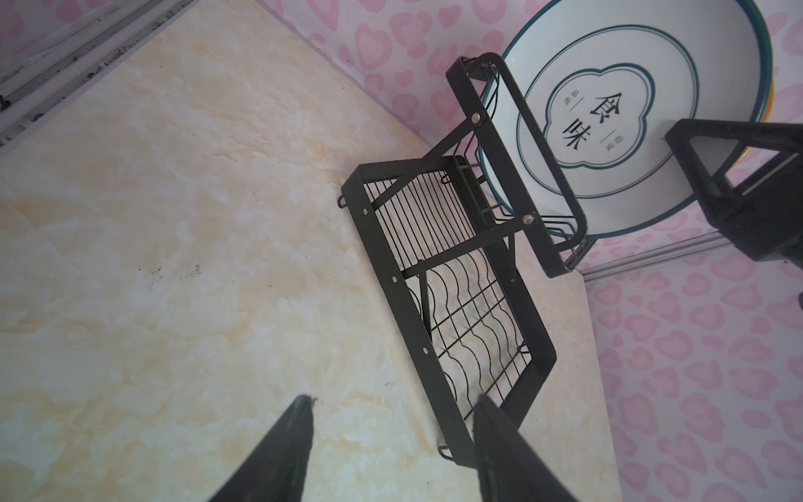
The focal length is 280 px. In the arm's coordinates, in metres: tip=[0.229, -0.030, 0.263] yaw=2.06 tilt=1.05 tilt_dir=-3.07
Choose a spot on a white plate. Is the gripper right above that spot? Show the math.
White plate: pixel (620, 67)
Where the gripper would land: (240, 403)
Gap right in the picture ≈ 0.185 m
Gap up in the picture ≈ 0.236 m
Picture right, in the arm's axes = (cos(yaw), sin(yaw)) = (cos(2.06), sin(2.06)) = (-0.470, 0.883)
Picture up, in the arm's axes = (-sin(yaw), cos(yaw)) = (-0.883, -0.470)
Move = gap right × picture right + gap up × picture up = 0.185 × (-0.470, 0.883) + 0.236 × (-0.883, -0.470) = (-0.295, 0.052) m
Target = tip + move = (0.229, -0.030) + (-0.295, 0.052) = (-0.066, 0.022) m
Length of the move = √((-0.295)² + 0.052²) = 0.300 m
Lined up (within 0.02 m)? 0.300 ≥ 0.02, so no
